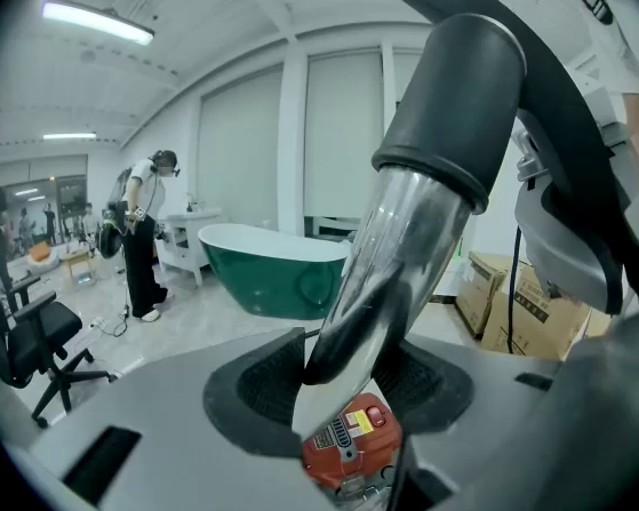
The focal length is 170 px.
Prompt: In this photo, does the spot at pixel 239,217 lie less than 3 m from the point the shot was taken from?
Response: Yes.

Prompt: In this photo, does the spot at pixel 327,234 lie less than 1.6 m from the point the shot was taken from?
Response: No.

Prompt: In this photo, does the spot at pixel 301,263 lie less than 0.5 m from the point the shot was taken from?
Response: No.

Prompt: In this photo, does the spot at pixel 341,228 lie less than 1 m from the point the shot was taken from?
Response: No.

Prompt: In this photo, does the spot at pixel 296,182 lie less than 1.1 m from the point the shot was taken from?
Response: No.

